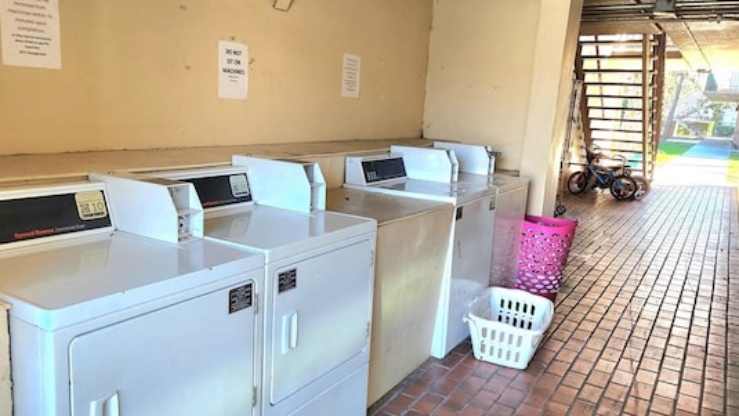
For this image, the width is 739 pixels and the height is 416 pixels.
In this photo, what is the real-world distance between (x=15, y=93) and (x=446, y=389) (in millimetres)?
2238

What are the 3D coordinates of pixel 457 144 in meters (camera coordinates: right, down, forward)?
(0.63, -0.46, 4.14)

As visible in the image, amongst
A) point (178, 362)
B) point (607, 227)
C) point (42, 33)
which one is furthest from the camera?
point (607, 227)

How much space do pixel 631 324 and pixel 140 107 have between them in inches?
130

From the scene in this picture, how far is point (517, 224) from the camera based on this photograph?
3922mm

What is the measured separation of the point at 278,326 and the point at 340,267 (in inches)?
14.1

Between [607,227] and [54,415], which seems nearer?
[54,415]

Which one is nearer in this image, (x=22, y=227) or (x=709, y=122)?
(x=22, y=227)

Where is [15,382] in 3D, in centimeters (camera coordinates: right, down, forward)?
(-76, 38, 122)

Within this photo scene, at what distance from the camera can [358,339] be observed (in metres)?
2.25

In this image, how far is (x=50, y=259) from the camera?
4.89ft

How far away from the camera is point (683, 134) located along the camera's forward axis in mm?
26175

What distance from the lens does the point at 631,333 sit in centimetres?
367

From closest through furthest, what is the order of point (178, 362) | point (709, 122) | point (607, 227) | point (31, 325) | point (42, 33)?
point (31, 325)
point (178, 362)
point (42, 33)
point (607, 227)
point (709, 122)

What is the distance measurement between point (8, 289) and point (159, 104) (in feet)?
4.70

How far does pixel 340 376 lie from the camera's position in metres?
2.18

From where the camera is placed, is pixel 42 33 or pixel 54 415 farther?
pixel 42 33

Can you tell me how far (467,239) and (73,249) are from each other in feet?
6.88

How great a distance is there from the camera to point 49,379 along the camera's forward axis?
3.83ft

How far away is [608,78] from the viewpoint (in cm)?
868

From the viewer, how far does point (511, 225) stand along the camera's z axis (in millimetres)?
3831

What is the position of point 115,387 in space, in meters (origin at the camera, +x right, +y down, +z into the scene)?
(-0.58, 0.41, 1.30)
